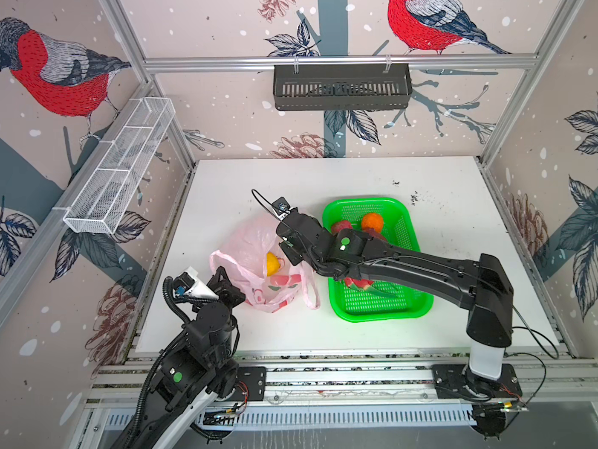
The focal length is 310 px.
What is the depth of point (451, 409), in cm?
71.2
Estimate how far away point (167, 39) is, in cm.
93.1
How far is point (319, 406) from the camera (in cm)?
72.2
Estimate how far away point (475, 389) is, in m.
0.661
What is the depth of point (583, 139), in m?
0.790
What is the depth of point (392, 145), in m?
1.245
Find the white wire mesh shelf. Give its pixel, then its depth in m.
(116, 168), 0.797 m
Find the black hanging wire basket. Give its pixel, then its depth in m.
(321, 87), 1.104 m
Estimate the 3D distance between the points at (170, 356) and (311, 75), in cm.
82.0
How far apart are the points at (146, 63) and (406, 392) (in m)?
1.166
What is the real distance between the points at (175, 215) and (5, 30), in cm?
69.4
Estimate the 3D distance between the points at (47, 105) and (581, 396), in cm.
136.6
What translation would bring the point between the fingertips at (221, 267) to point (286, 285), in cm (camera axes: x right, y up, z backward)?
15.2, -6.4, -6.6
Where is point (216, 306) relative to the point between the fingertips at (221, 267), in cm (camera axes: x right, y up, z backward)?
5.0, -2.4, 18.4
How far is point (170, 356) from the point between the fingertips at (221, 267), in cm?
22.5
